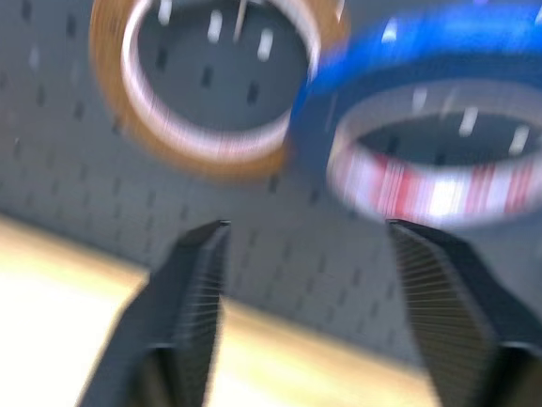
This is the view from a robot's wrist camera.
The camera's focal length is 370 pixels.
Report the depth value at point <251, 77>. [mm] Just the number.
163
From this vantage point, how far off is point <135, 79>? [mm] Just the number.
173
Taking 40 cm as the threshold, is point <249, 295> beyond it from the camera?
No
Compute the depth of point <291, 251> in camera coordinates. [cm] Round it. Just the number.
23
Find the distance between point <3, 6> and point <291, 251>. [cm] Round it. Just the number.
19
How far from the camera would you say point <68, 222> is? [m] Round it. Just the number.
0.26
